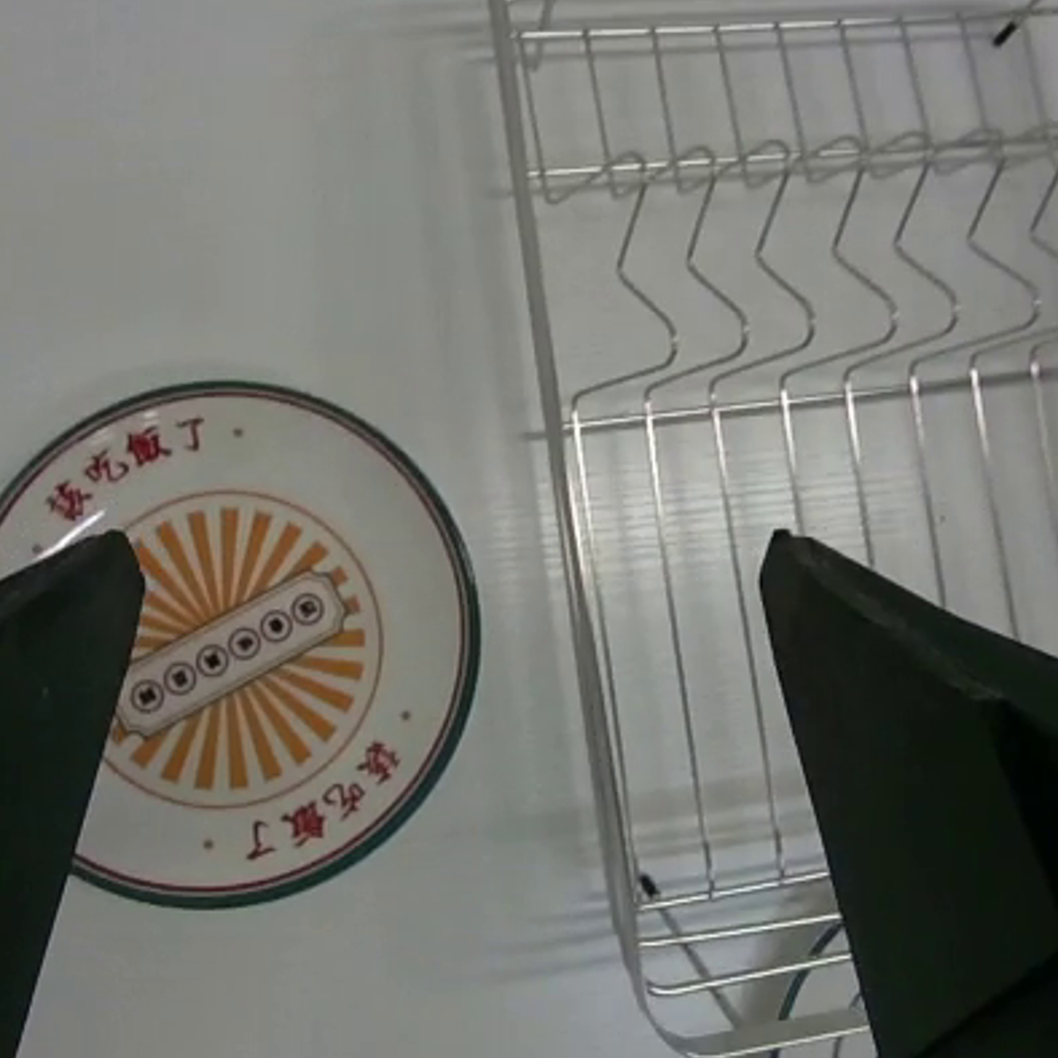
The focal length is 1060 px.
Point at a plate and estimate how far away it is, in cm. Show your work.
Pixel: (296, 699)
Edges: (141, 396), (337, 870)
Size in the image = √((337 − 141)² + (870 − 396)²) = 513 px
True size ≈ 19.9 cm
Distance = focal length × true size ÷ size in the image = 1060 × 19.9 ÷ 513 = 41.1 cm
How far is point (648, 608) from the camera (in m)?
0.45
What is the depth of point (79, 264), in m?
0.44
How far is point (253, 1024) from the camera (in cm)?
40.7
